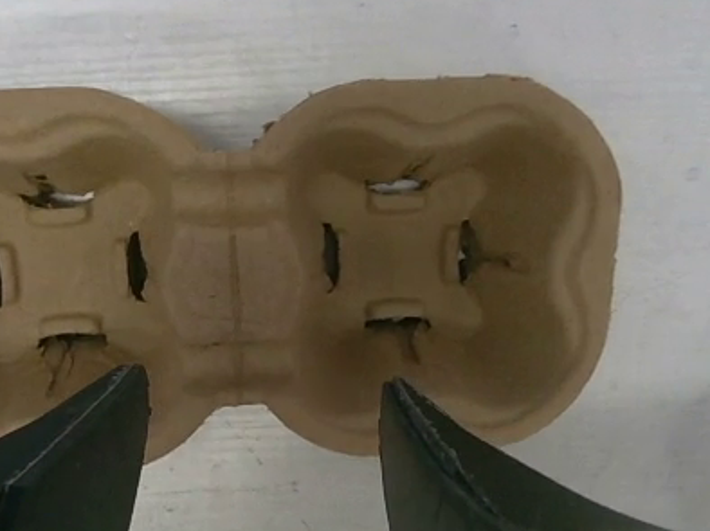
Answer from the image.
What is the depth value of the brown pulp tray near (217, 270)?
The brown pulp tray near (217, 270) sits about 0.192 meters away.
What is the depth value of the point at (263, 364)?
The point at (263, 364) sits about 0.200 meters away.
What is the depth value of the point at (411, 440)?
The point at (411, 440) sits about 0.110 meters away.
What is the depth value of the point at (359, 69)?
The point at (359, 69) sits about 0.253 meters away.
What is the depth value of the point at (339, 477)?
The point at (339, 477) sits about 0.276 meters away.
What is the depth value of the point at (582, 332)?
The point at (582, 332) sits about 0.213 meters away.
